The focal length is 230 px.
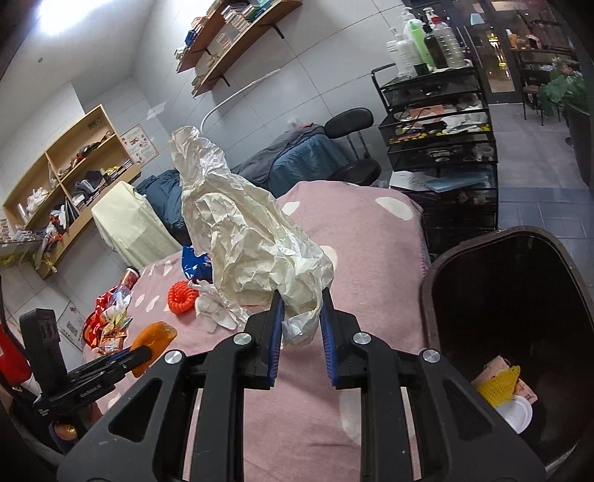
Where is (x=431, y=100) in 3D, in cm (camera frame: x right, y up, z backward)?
(39.2, 41.8, -50.9)

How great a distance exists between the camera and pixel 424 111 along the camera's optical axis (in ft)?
1.663

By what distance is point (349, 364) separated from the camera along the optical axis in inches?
2.71

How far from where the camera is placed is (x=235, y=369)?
0.063 metres

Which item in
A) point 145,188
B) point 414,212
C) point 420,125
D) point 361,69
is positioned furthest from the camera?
point 145,188

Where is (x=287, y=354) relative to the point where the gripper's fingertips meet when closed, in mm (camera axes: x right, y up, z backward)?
(-13, -63, -51)

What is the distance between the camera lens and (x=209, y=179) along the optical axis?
13.0cm

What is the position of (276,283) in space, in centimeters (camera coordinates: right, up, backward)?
(-1.2, -2.1, -10.8)

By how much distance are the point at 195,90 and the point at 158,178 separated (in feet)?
4.303

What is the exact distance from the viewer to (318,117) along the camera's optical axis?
1328mm

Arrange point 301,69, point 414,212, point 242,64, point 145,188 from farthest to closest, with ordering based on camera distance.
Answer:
1. point 145,188
2. point 242,64
3. point 301,69
4. point 414,212

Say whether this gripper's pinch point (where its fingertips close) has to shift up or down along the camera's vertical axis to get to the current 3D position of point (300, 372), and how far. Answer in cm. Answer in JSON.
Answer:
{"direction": "down", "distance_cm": 6.8}

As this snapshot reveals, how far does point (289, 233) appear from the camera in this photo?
12.9cm

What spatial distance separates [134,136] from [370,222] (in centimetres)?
332.6

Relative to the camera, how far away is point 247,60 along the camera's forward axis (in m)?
1.223

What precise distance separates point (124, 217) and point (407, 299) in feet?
6.117

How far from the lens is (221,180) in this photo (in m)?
0.130

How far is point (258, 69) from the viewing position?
4.100 ft

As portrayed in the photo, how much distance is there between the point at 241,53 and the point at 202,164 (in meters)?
1.665

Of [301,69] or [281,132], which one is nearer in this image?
[301,69]

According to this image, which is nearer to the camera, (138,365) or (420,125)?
(138,365)

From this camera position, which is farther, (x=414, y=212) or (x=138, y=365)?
(x=414, y=212)

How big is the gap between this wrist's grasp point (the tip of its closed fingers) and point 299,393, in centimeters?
8.3

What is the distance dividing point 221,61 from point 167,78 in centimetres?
124.9

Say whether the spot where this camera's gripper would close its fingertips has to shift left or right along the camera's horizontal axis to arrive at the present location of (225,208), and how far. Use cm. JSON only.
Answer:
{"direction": "left", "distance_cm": 4.5}

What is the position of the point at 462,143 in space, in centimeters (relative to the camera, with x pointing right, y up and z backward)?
(42.1, 25.2, -45.0)

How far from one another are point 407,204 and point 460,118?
0.357 metres
